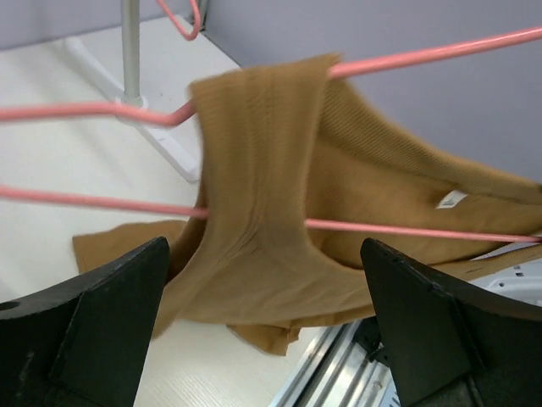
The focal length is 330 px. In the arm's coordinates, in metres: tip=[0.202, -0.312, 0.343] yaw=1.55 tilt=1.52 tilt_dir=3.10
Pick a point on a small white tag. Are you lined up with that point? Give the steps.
Small white tag: at (450, 201)
Spot straight below the gripper: (177, 376)
Gap right in the image ≈ 0.101 m
Gap up in the image ≈ 0.041 m
Image right, in the arm's axes = (cos(yaw), sin(yaw)) = (cos(1.55), sin(1.55)) = (0.021, 1.000)
Image up, in the arm's axes = (-sin(yaw), cos(yaw)) = (-1.000, 0.021)
Move = gap right · image right + gap up · image up = 0.101 · (0.021, 1.000) + 0.041 · (-1.000, 0.021) = (-0.039, 0.102) m
Goal = tip + move = (0.202, -0.312) + (-0.039, 0.102) = (0.163, -0.210) m
Distance to move = √((-0.039)² + 0.102²) = 0.109 m
Lined up (within 0.02 m)? 0.109 ≥ 0.02, so no
